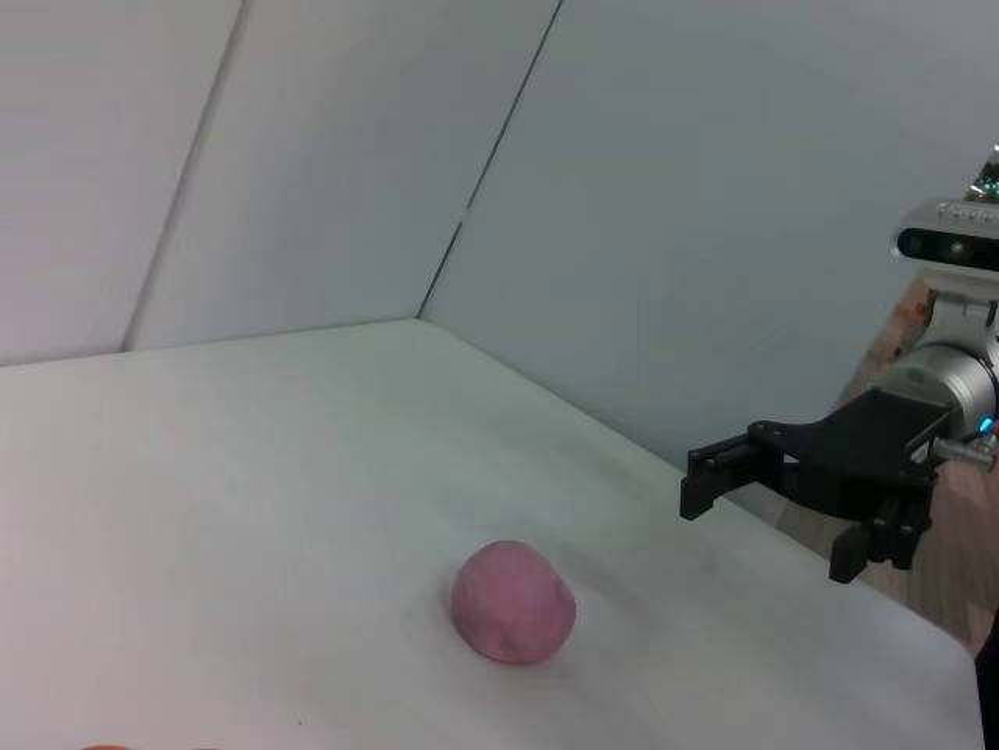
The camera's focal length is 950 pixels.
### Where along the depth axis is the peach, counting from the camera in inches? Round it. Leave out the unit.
18

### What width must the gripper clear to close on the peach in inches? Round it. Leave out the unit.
2

